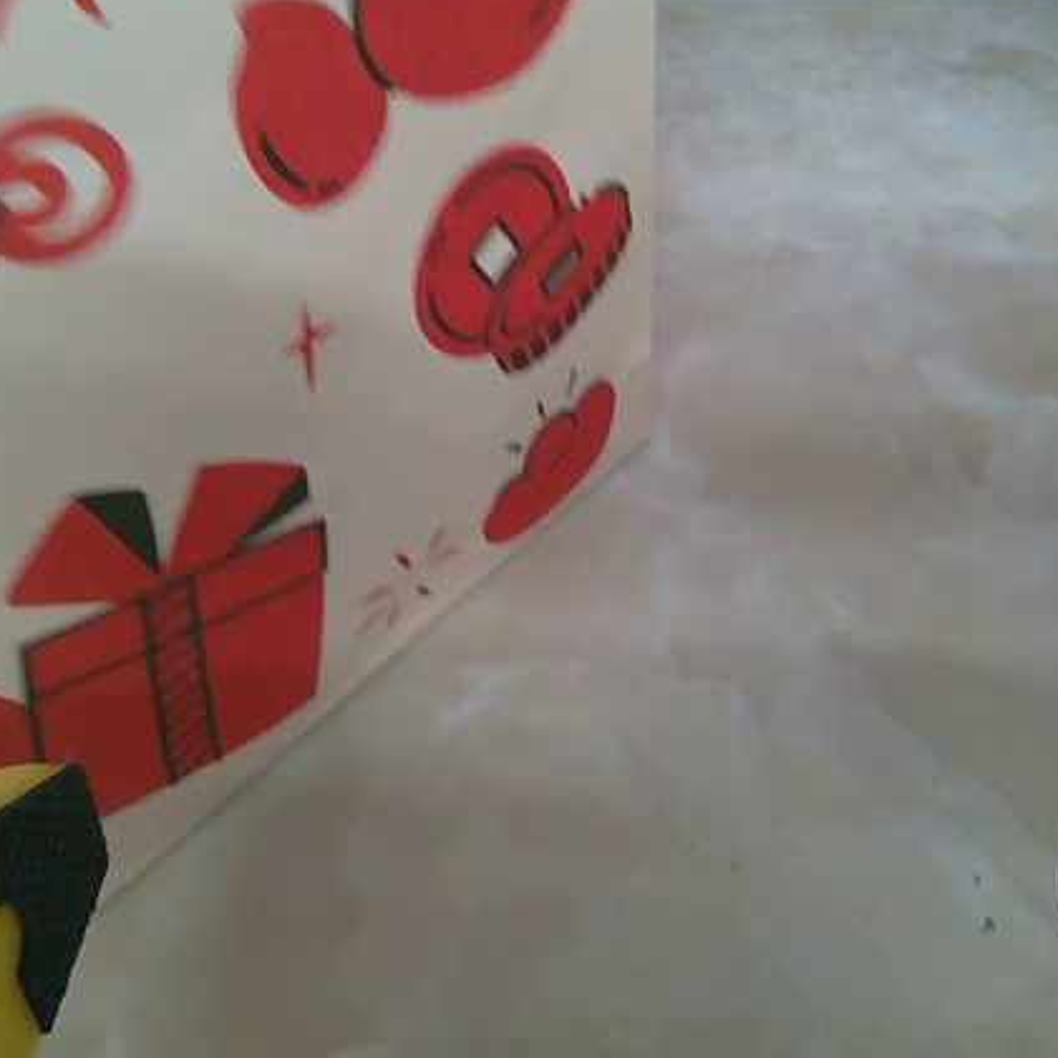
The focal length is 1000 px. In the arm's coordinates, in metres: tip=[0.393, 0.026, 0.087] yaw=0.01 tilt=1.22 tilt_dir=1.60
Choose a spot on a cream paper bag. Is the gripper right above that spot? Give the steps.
Cream paper bag: at (217, 177)
Going straight down, the gripper lands at: (593, 1034)
Error right in the image ≈ -0.040 m
Error up in the image ≈ 0.058 m
Image right, in the arm's axes = (cos(yaw), sin(yaw)) = (cos(0.01), sin(0.01)) = (1.000, 0.010)
Image up, in the arm's axes = (-sin(yaw), cos(yaw)) = (-0.010, 1.000)
Move = error right · image right + error up · image up = -0.040 · (1.000, 0.010) + 0.058 · (-0.010, 1.000) = (-0.041, 0.058) m
Target = tip + move = (0.393, 0.026) + (-0.041, 0.058) = (0.352, 0.084) m
Distance to move = √((-0.041)² + 0.058²) = 0.071 m
Lined up (within 0.02 m)? 0.071 ≥ 0.02, so no
